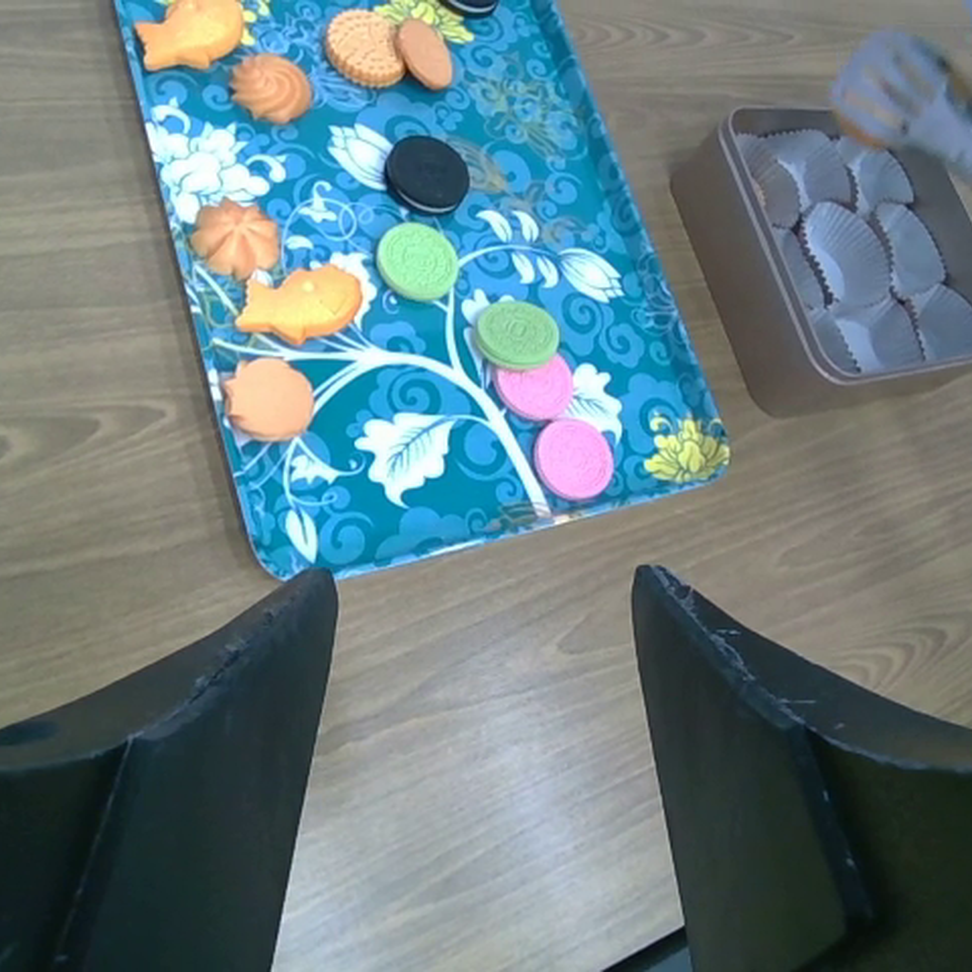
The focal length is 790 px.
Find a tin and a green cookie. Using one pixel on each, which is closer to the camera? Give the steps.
Tin: pixel (748, 304), depth ≈ 47.2 cm
Green cookie: pixel (418, 262), depth ≈ 41.5 cm
Comparison: 41.5 < 47.2
Closer: green cookie
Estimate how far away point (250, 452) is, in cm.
36.1
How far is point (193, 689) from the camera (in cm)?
8.8
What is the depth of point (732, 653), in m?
0.099
